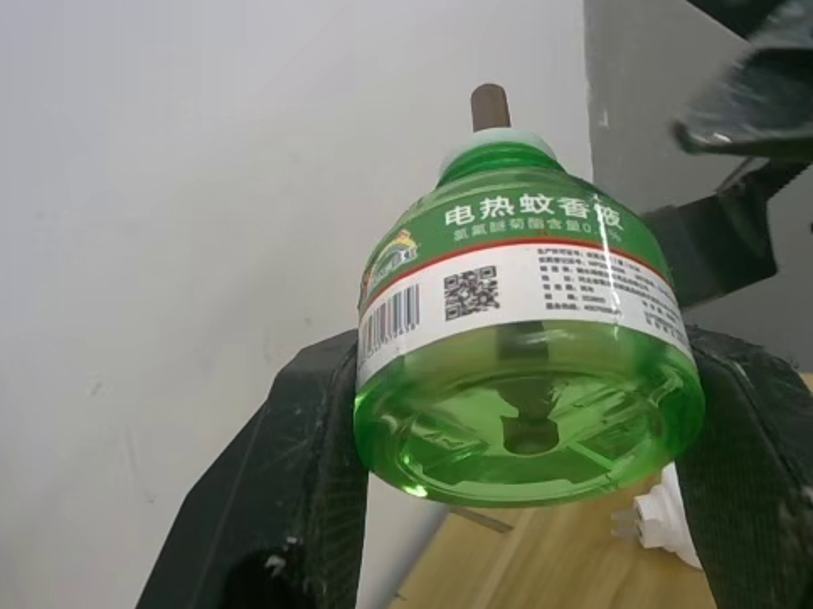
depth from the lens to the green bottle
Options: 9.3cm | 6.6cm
6.6cm

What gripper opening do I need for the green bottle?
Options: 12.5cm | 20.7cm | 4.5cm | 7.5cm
4.5cm

